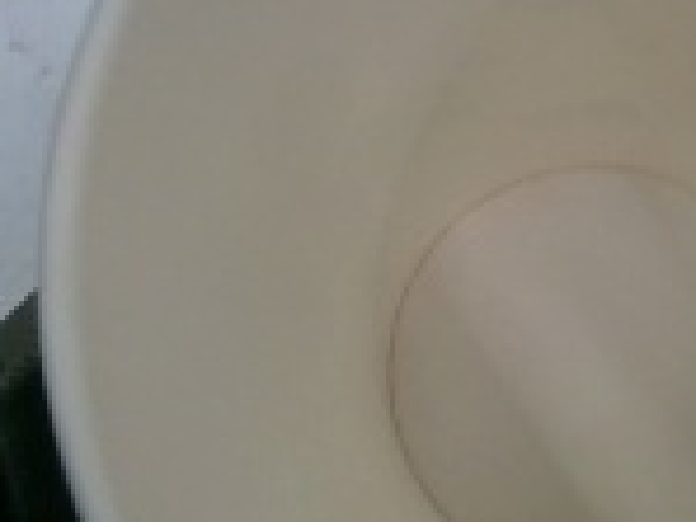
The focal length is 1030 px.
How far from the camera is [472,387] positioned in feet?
0.37

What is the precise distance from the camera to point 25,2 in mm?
153

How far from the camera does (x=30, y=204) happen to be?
0.15 metres

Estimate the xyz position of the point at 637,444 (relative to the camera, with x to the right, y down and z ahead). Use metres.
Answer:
(0.033, 0.021, 0.112)

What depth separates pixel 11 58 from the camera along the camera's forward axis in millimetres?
152

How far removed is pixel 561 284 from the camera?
11.5 centimetres

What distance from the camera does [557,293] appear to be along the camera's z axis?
0.377 feet

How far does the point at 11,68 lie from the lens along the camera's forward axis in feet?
0.50

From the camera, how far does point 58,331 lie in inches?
2.44

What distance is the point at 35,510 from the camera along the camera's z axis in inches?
2.84
